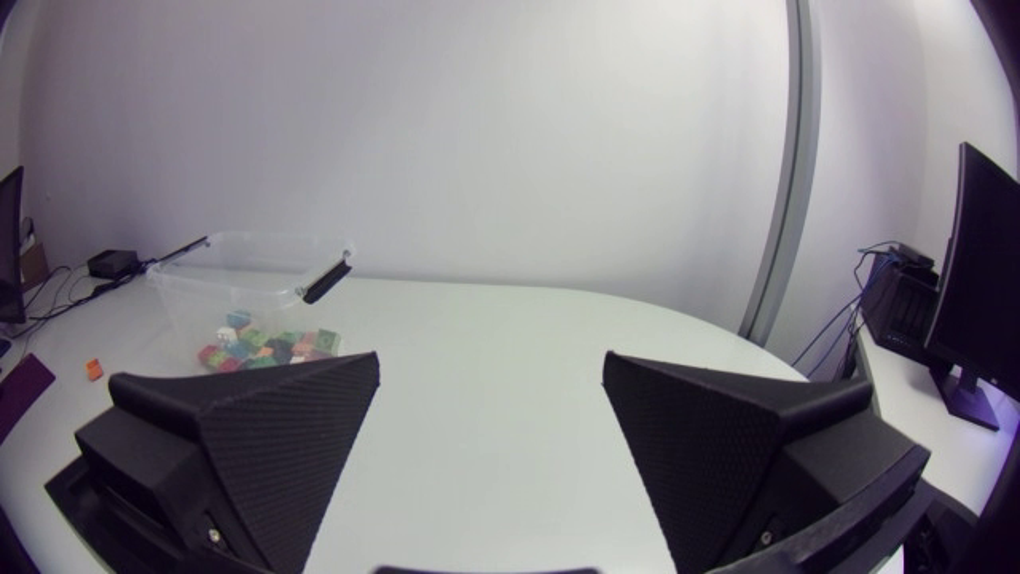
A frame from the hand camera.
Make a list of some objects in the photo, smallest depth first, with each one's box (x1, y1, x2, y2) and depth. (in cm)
1. clear plastic bin: [147, 233, 352, 372]; 30.2 cm
2. colorful cube: [226, 309, 252, 330]; 33.3 cm
3. colorful cube: [241, 328, 269, 352]; 34.4 cm

